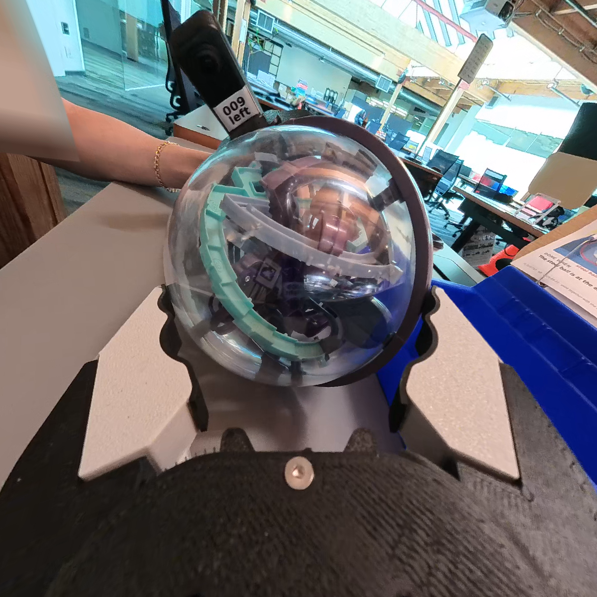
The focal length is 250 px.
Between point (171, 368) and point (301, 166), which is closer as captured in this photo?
point (171, 368)

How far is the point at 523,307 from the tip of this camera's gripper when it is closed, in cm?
31.0

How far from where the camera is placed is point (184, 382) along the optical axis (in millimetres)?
72

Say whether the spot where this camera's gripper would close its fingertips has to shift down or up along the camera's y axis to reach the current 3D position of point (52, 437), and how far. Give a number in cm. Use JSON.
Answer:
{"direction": "down", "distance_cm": 4.7}

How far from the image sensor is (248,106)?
0.25 m

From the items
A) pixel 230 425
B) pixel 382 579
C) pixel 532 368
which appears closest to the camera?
pixel 382 579

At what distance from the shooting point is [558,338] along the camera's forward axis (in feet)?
0.88

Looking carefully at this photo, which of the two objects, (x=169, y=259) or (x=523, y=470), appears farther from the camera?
(x=169, y=259)

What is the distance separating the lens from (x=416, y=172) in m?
3.29

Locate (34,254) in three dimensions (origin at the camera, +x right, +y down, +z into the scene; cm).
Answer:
(-22.3, -3.7, 21.1)

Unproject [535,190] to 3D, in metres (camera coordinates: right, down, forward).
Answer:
(1.479, -0.676, 1.563)

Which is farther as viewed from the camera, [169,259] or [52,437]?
[169,259]

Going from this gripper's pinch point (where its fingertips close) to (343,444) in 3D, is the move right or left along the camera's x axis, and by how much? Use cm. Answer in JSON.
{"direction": "right", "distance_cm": 3.2}

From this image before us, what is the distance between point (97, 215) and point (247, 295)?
0.27 metres

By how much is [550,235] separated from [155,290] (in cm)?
46.6

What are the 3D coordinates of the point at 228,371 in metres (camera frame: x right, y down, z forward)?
(-0.054, 0.056, 0.192)

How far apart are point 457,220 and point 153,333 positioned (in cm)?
601.7

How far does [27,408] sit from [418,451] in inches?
7.58

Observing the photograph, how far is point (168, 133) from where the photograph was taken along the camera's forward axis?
3049mm

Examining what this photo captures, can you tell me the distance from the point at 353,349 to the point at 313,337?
2.1 cm

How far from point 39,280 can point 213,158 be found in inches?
7.05

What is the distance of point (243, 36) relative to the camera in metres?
4.96

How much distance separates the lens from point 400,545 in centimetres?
4.1

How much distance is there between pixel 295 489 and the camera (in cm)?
4.8

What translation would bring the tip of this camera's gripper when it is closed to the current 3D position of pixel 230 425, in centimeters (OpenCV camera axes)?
(-4.5, 9.7, 1.1)

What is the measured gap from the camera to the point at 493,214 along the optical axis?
6.428 feet

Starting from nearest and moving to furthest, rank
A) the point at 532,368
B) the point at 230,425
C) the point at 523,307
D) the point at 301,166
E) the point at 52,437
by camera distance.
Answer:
the point at 52,437, the point at 301,166, the point at 230,425, the point at 532,368, the point at 523,307
